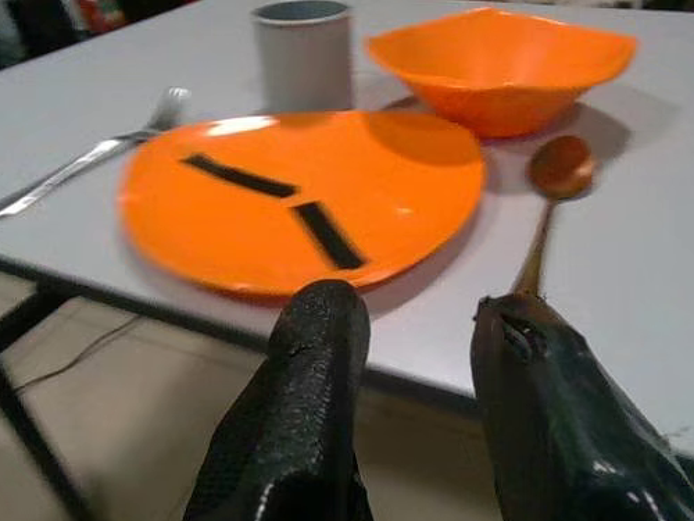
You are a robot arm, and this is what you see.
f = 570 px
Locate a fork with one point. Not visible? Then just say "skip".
<77, 168>
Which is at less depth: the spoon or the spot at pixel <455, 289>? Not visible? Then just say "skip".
The spot at pixel <455, 289> is nearer the lens.
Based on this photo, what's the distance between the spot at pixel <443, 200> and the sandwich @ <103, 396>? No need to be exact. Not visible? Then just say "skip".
skip
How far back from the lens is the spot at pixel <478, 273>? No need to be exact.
Close to 31 centimetres.
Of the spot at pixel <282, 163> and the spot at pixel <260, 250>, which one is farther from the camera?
The spot at pixel <282, 163>, by depth.
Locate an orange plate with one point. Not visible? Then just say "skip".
<299, 193>
